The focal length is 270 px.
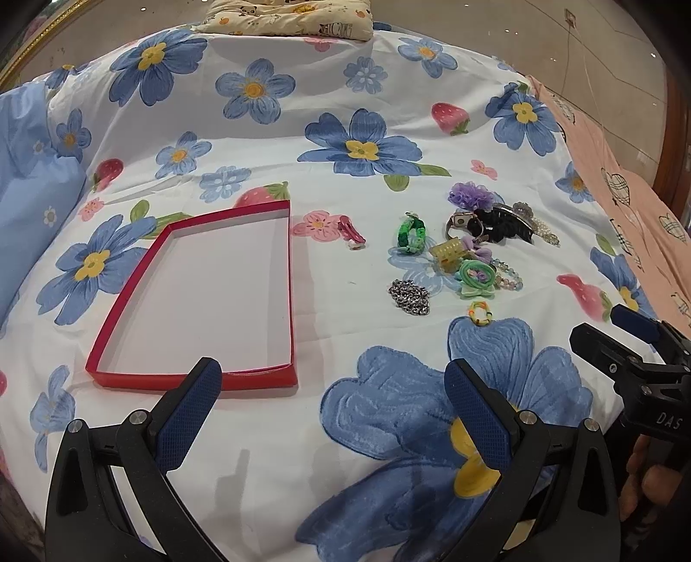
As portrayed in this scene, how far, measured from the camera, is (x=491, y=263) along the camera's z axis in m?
0.301

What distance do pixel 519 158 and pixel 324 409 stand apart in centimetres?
75.7

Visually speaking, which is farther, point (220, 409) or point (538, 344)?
point (538, 344)

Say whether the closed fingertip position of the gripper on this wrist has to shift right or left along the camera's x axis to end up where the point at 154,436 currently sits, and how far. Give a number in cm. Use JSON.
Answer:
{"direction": "left", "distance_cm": 5.3}

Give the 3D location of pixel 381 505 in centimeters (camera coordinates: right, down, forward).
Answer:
(3.0, 13.5, 12.0)

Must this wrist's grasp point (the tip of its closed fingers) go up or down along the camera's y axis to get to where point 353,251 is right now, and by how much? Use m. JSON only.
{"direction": "up", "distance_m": 0.076}

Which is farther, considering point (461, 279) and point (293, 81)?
point (293, 81)

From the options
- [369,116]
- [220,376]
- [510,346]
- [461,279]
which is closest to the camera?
[220,376]

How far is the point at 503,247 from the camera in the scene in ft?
1.070

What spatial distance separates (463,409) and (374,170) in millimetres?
504

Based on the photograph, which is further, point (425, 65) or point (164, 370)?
point (425, 65)

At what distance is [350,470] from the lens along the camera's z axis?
13.4 cm

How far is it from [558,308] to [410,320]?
192 millimetres

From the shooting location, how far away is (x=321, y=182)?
0.451 metres

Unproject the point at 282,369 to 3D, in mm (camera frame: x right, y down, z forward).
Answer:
(-35, 58, 175)

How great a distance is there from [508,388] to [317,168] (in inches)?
18.82

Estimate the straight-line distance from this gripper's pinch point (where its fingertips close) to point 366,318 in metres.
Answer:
0.119

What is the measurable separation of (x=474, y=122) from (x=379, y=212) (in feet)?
1.654

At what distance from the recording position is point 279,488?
0.125 metres

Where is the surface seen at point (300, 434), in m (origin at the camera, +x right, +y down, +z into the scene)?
(-0.022, 0.100, 0.158)

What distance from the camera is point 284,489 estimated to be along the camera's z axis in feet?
0.409

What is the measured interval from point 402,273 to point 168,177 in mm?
532

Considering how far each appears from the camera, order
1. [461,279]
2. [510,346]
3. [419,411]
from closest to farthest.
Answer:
[419,411] < [510,346] < [461,279]

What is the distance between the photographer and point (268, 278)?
0.295 meters

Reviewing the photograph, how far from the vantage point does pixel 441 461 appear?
0.452 ft

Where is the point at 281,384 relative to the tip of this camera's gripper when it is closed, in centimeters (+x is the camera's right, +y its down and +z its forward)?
(-3.8, 3.9, 5.5)

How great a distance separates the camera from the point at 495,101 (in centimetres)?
52.7
